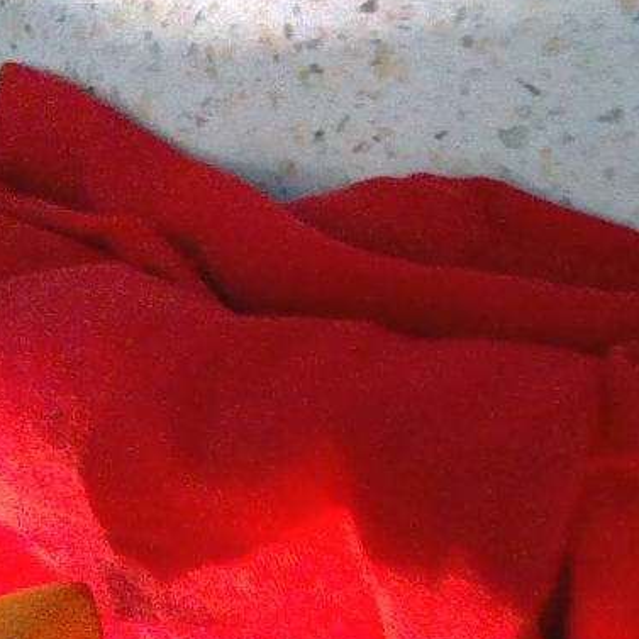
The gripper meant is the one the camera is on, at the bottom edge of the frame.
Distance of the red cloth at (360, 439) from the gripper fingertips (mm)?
31
